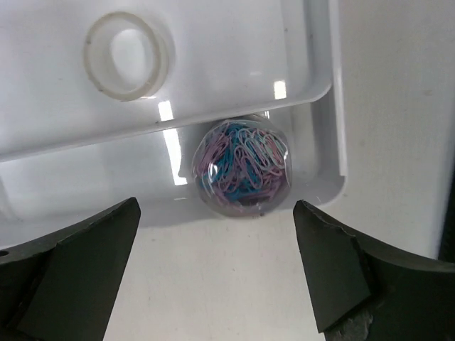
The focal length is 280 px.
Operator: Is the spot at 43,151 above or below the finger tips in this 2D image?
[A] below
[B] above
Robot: B
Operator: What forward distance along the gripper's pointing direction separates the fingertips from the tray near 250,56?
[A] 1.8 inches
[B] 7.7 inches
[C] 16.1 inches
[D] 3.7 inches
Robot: D
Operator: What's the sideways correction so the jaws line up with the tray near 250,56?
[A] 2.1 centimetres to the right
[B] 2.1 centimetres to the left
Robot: A
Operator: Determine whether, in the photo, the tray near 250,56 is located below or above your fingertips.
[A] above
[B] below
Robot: A
